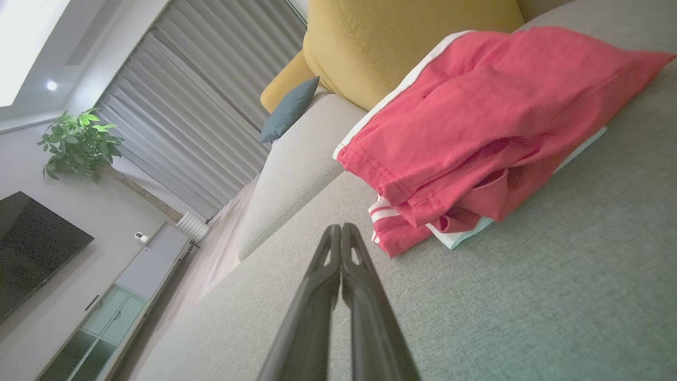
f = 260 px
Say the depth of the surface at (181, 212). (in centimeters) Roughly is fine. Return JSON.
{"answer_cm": 378}
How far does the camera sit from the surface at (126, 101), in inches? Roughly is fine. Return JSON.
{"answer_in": 131}
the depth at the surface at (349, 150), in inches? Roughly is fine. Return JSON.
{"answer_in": 9}
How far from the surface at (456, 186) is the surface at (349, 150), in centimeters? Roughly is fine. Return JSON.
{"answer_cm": 9}
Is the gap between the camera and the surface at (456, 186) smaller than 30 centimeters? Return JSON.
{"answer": true}
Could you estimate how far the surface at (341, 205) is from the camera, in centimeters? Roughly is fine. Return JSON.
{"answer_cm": 35}
